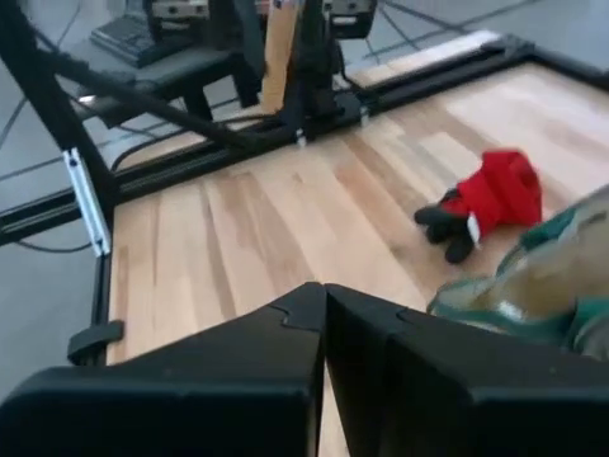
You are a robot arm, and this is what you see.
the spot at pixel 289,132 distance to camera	0.648 m.
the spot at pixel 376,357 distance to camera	0.069 m.
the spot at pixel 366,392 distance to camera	0.075 m.
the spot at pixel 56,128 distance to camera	0.535 m.
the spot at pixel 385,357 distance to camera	0.066 m.
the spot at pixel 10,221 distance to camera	0.626 m.
